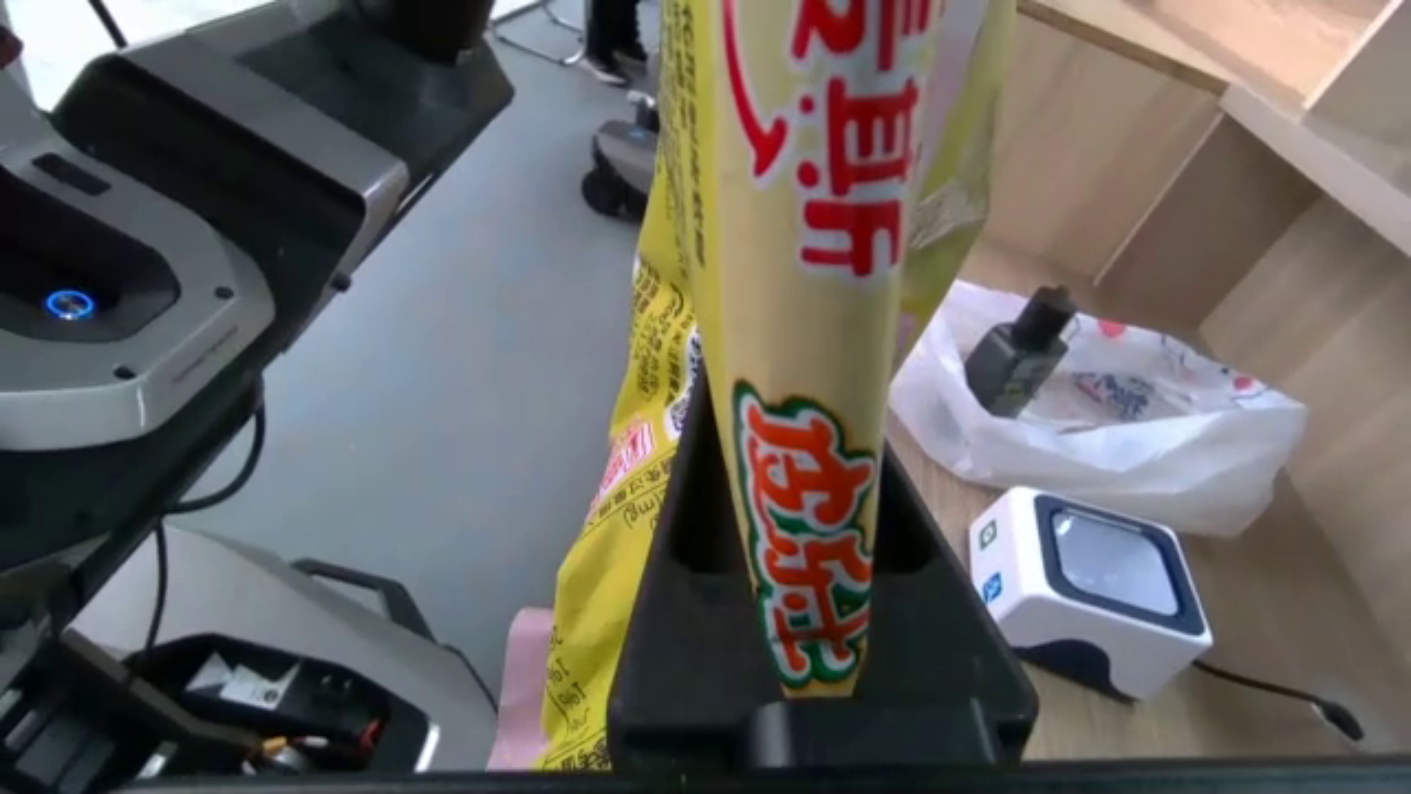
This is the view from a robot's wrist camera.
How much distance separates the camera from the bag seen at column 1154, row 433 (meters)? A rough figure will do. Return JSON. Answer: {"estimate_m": 0.54}
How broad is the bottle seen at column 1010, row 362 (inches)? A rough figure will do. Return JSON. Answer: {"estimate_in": 2}
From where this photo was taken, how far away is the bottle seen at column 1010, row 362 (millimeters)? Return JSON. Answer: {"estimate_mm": 519}
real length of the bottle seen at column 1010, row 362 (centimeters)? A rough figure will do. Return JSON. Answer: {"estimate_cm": 10}
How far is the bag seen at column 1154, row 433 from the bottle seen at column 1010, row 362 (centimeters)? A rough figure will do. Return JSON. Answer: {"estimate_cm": 13}
